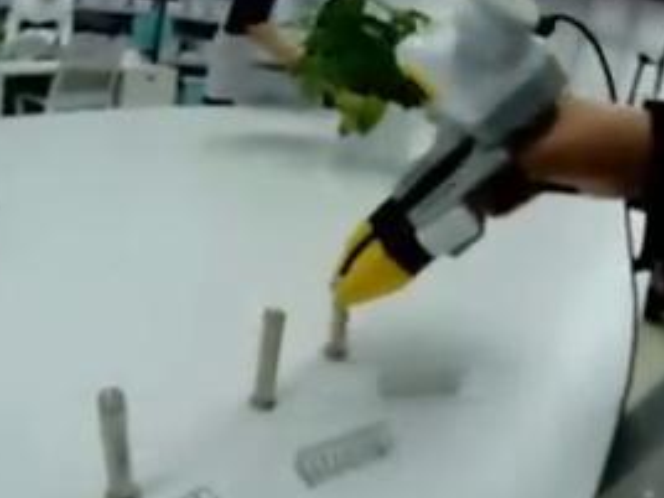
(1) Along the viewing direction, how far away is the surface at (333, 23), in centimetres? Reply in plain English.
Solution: The depth of the surface at (333, 23) is 87.1 cm.
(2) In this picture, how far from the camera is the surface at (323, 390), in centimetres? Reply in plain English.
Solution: Relative to the camera, the surface at (323, 390) sits at a depth of 30.9 cm.
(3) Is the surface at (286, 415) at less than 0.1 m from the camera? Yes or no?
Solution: No.
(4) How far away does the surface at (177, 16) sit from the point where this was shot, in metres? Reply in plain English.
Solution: Along the camera's viewing axis, the surface at (177, 16) is 4.481 m out.
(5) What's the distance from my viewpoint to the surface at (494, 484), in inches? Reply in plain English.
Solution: Relative to the camera, the surface at (494, 484) sits at a depth of 9.9 in.
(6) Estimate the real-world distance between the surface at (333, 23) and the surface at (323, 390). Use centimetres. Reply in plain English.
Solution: The distance separating the surface at (333, 23) and the surface at (323, 390) is roughly 74.2 cm.
